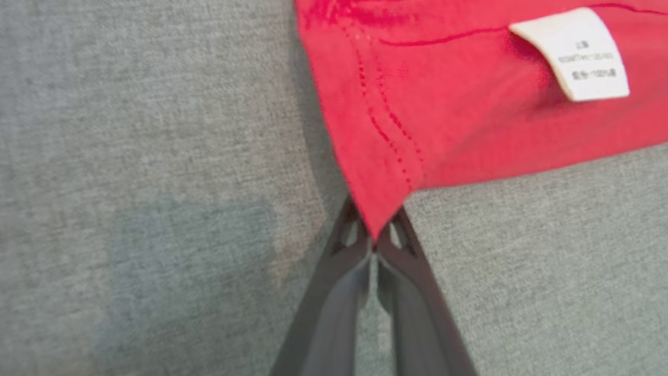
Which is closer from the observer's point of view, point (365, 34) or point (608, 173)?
point (365, 34)

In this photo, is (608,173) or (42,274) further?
(608,173)

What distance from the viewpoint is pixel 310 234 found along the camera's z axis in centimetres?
9.9

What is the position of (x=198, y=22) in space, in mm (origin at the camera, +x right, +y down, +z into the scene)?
(-34, -42, 95)

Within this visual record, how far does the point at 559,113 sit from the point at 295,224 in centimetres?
8.6

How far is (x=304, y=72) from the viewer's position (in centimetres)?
10.1

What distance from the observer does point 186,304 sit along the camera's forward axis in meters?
0.091

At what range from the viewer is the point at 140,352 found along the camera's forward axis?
0.088 m

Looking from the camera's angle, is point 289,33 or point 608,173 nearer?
point 289,33

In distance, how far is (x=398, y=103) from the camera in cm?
9.4

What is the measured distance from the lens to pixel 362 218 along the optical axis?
0.088 m

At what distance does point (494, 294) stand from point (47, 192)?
12.1 cm

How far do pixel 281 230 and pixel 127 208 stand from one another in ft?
0.117

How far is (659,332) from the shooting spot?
133 mm

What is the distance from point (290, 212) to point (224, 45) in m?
0.046

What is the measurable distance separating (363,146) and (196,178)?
0.041m

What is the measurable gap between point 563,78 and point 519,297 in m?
0.068

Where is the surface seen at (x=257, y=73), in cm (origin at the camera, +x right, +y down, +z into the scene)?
(-2.0, -3.0, 9.8)

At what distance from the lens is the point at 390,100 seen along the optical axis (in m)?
0.094

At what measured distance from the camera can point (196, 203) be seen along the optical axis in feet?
0.303

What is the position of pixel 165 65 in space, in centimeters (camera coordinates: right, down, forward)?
(-4.1, -3.0, 9.2)
